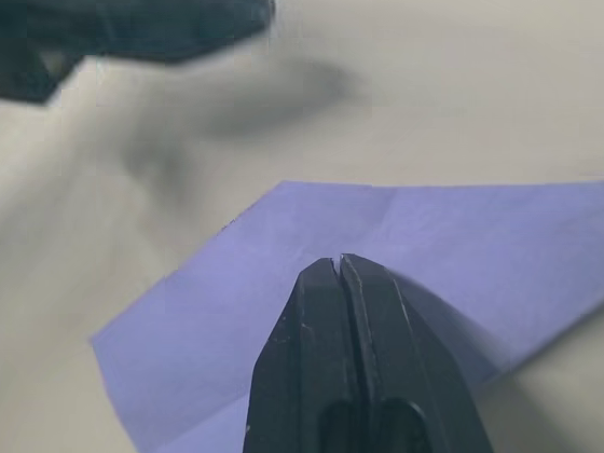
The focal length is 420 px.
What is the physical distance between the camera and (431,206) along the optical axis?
3.98 inches

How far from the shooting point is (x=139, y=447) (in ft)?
0.365

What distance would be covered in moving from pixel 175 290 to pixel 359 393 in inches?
3.33

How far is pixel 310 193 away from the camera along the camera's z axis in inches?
4.76

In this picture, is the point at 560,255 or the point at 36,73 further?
the point at 36,73

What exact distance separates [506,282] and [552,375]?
0.060 ft

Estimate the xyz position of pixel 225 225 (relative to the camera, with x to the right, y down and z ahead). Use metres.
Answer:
(-0.024, 0.000, 0.133)

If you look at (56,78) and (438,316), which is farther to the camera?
(56,78)

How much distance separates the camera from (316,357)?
6.4 cm

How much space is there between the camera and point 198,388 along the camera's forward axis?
0.361ft

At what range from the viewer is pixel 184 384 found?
11.3 cm

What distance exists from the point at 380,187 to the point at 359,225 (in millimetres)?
12

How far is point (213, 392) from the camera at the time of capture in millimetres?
108

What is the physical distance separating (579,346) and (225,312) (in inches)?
3.26

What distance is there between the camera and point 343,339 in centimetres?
6.7

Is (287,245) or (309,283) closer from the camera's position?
(309,283)

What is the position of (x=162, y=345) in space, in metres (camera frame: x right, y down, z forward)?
(-0.041, 0.035, 0.123)

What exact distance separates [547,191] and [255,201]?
79 millimetres

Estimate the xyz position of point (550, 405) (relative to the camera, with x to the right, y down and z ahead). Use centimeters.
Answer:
(4.4, 3.1, 7.4)

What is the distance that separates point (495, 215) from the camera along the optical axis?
90mm

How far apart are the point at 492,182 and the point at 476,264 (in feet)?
0.063
